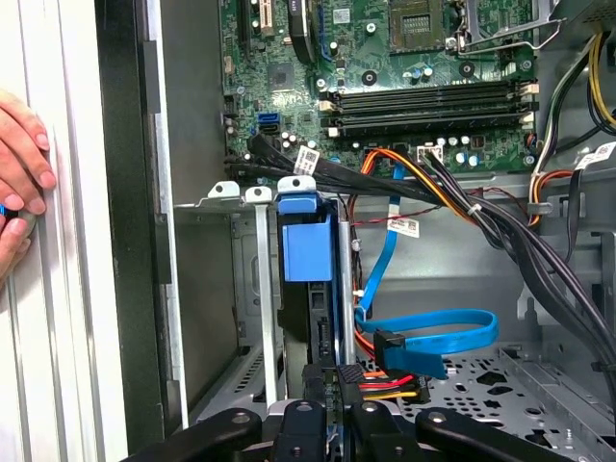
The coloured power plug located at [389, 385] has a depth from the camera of 6.8 inches.
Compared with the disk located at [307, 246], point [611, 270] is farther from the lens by 2.3 inches.
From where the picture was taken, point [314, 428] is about 3.9 inches away.
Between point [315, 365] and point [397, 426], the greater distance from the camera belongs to point [315, 365].
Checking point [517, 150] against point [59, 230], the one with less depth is point [517, 150].
